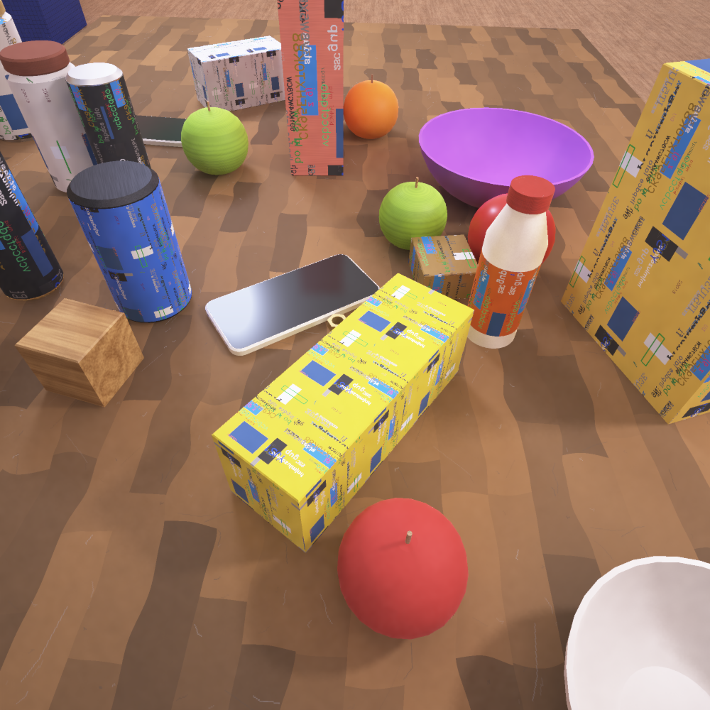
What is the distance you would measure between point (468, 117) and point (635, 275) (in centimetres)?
35.2

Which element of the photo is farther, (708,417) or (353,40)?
(353,40)

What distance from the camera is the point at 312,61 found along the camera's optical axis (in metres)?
0.531

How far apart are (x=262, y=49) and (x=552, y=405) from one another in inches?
25.87

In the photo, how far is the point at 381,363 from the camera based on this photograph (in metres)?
0.325

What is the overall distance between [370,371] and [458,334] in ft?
0.260

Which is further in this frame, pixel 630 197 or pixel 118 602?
pixel 630 197

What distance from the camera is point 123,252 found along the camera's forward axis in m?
0.385

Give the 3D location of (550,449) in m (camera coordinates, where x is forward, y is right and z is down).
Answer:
(0.366, 0.143, 0.069)

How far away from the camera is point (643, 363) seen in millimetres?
393

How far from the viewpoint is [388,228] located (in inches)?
19.53

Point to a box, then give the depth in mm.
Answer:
(342, 407), 300 mm

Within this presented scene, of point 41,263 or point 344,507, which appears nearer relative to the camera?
point 344,507

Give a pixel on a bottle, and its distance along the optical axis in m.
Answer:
(510, 262), 0.366 m

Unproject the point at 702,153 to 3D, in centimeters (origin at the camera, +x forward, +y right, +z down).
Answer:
(31.1, 21.6, -12.6)

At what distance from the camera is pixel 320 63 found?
1.748 feet

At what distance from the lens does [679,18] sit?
3449 mm

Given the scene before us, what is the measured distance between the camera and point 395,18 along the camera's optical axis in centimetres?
333.4

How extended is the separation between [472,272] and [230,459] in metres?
0.277
